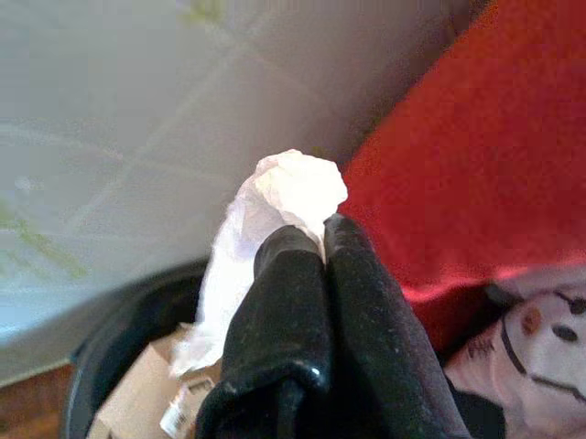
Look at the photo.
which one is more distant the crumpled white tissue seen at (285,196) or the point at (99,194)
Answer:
The point at (99,194) is farther.
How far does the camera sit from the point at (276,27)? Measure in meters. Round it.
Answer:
The camera is 0.20 meters from the point at (276,27).
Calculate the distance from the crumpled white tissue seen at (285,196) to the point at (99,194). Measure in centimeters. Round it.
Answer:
I'd say 22 centimeters.
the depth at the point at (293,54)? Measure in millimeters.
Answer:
Around 223 millimeters.
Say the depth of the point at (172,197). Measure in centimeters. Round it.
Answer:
Roughly 32 centimeters from the viewpoint.
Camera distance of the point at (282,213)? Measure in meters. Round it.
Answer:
About 0.10 meters from the camera.
